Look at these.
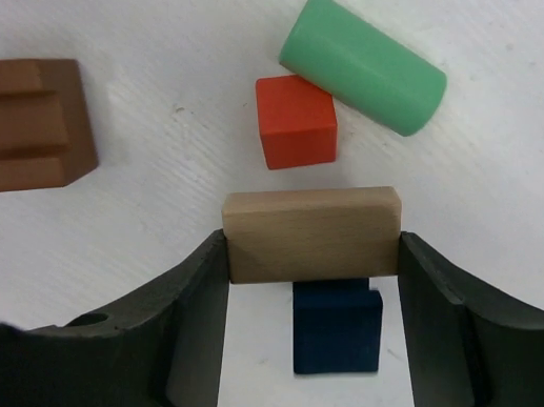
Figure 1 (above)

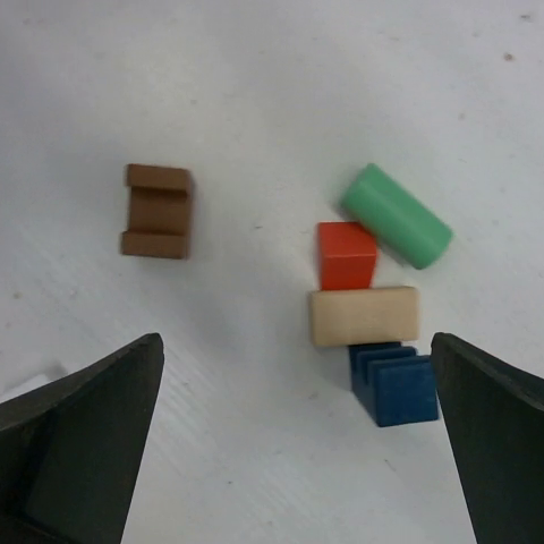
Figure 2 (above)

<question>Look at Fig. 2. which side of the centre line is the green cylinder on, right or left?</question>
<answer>right</answer>
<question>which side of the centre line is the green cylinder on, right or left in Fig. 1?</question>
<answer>right</answer>
